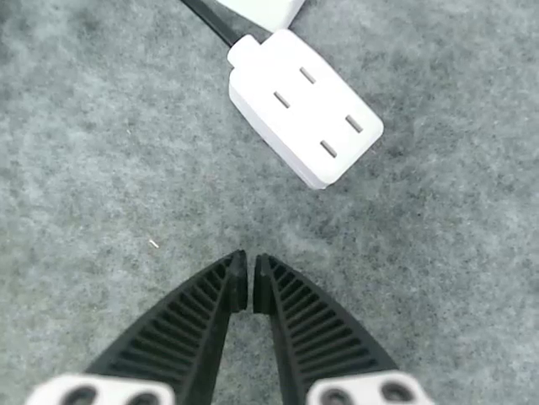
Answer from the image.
Question: Can you tell whether the plug at (304, 110) is broader than 0.051 m?
Answer: Nope.

Question: For this image, determine the depth of the plug at (304, 110). Answer in m. Round it.
Answer: 0.13

